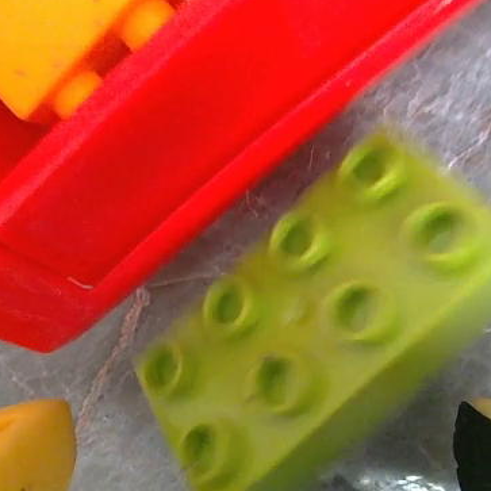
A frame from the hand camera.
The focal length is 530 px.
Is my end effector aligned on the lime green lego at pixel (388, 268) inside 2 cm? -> No.
